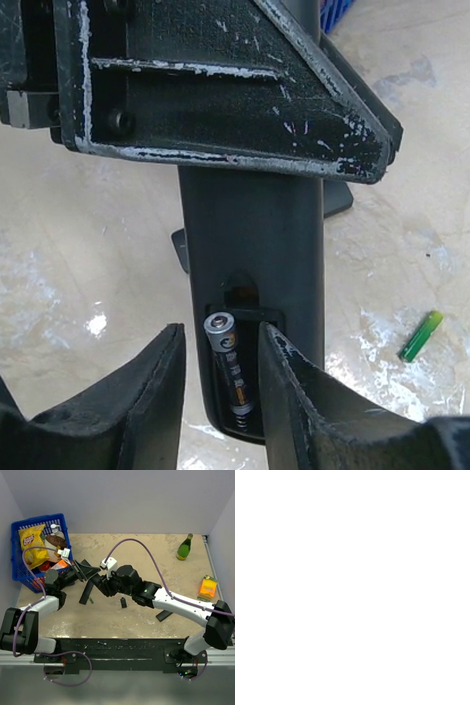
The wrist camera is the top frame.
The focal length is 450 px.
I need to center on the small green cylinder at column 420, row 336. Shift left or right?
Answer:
Easy: right.
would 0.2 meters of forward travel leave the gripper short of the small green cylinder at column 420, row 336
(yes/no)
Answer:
no
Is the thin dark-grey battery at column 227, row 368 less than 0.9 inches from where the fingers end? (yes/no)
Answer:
yes
